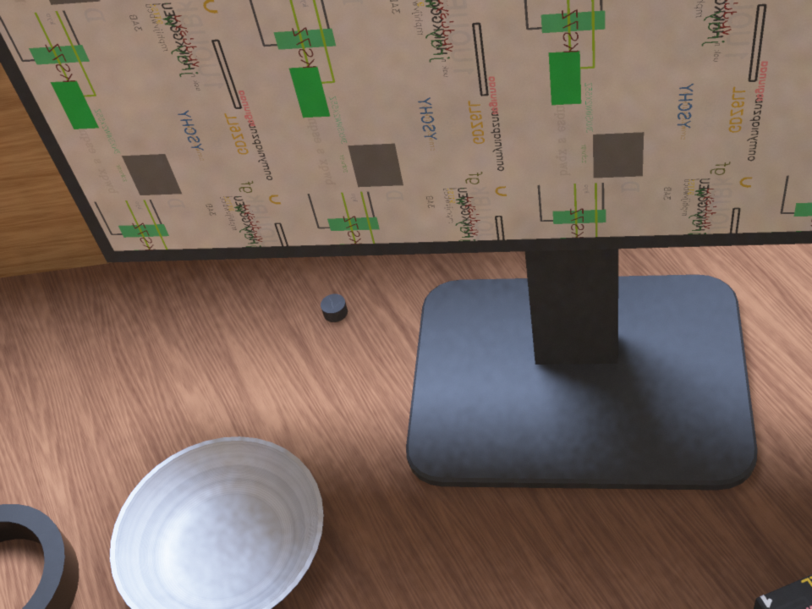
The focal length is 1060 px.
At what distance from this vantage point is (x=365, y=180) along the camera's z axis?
58.7 centimetres

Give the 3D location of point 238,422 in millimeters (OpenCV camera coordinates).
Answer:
(-116, 82, 735)

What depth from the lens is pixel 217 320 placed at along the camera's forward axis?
80.0 centimetres

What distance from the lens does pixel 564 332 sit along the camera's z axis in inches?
27.10

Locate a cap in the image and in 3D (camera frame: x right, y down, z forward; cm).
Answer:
[334, 308], at (-5.2, 0.3, 77.5)

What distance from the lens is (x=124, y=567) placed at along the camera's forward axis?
0.65 m

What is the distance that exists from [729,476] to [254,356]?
0.34m

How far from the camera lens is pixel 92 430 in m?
0.75

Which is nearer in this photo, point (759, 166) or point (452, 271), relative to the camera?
point (759, 166)

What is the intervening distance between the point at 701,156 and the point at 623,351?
0.646 ft

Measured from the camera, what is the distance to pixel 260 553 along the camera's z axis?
0.66 m

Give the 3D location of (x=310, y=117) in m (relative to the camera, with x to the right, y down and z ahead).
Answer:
(-0.050, -0.098, 0.556)

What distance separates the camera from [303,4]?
502 mm

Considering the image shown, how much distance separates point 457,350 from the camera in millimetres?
735

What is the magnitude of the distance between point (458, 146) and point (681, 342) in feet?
0.80

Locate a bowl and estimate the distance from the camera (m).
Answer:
[217, 529], 0.678 m

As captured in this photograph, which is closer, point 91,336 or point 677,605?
point 677,605

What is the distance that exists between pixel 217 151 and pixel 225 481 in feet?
0.76

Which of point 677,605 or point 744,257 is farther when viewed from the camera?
point 744,257
